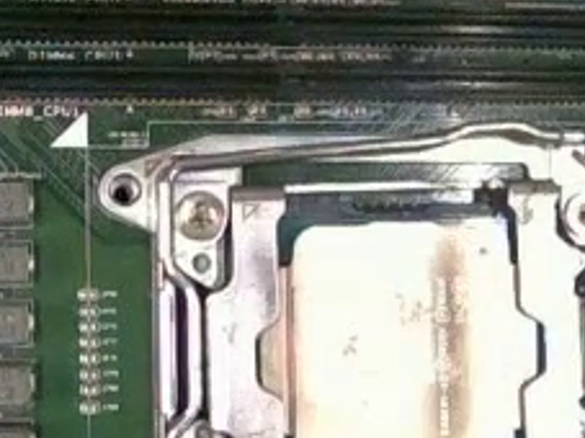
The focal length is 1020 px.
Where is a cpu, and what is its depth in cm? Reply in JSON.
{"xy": [405, 349], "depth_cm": 17.7}
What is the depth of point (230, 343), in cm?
17.7
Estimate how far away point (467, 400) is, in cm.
17.8
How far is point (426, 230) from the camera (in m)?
0.179
